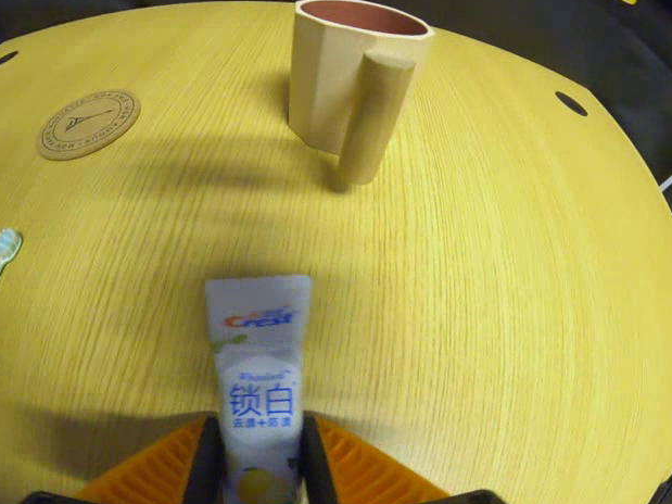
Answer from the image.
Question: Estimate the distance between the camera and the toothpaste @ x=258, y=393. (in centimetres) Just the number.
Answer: 11.2

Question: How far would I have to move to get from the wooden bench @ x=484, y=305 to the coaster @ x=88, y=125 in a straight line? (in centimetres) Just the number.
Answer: 31.5

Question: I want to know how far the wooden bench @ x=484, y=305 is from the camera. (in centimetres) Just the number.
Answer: 18.5

